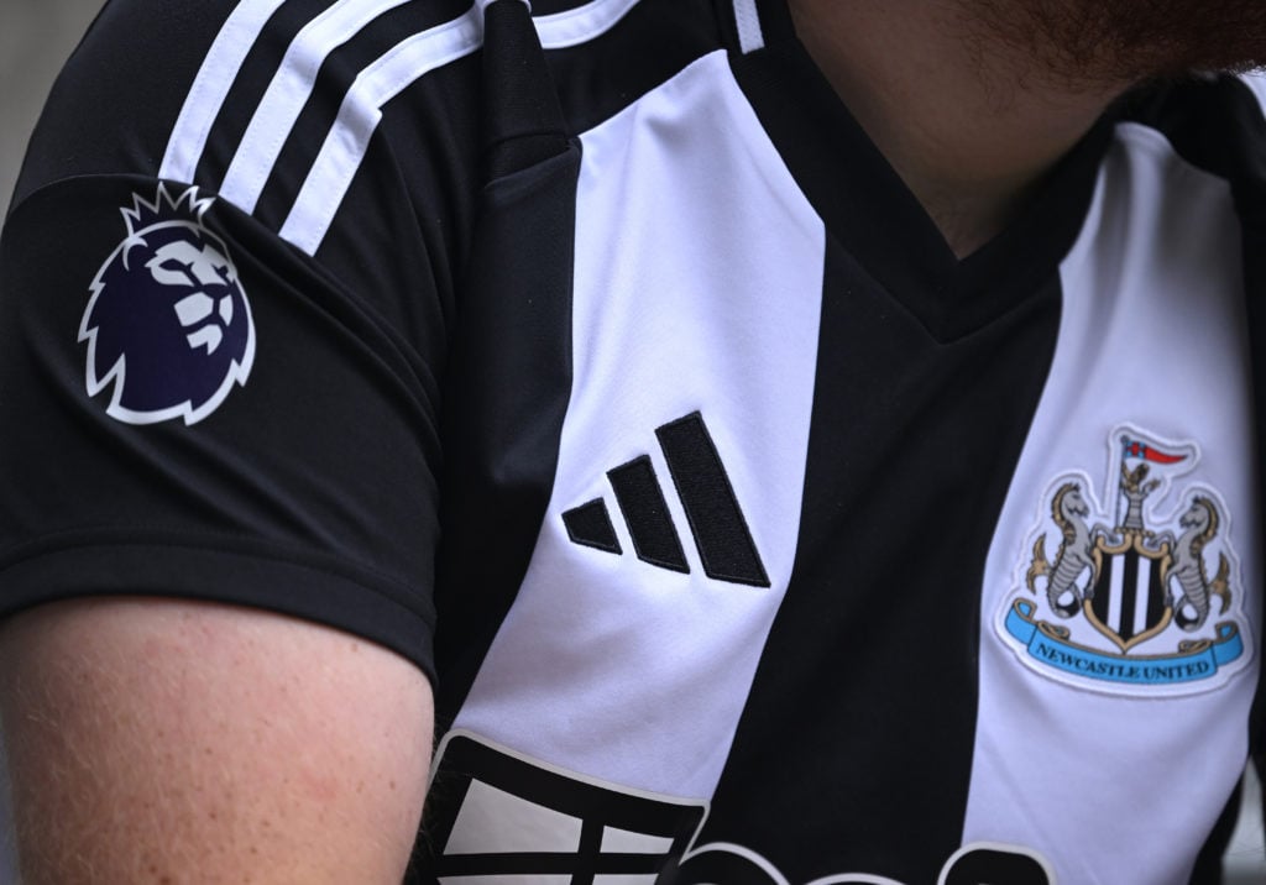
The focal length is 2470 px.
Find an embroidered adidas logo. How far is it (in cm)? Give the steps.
Location: (655, 516)
Opposite edges: (568, 511), (749, 533)
Size in the image = √((749 − 568)² + (533 − 511)²) = 182 px
Actual size ≈ 6.0 cm
Distance = focal length × actual size ÷ size in the image = 2470 × 6.0 ÷ 182 = 81.4 cm
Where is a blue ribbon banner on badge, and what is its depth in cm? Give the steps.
Location: (1118, 665)
Opposite edges: (1006, 629), (1236, 658)
Size in the image = √((1236 − 1006)² + (658 − 629)²) = 232 px
Actual size ≈ 8.4 cm
Distance = focal length × actual size ÷ size in the image = 2470 × 8.4 ÷ 232 = 89.4 cm
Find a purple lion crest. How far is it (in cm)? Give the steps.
Location: (167, 317)
Opposite edges: (162, 420), (165, 188)
Size in the image = √((165 − 162)² + (420 − 188)²) = 232 px
Actual size ≈ 6.8 cm
Distance = focal length × actual size ÷ size in the image = 2470 × 6.8 ÷ 232 = 72.4 cm
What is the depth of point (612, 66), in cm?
82.4
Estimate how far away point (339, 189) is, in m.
0.742
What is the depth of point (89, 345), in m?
0.715
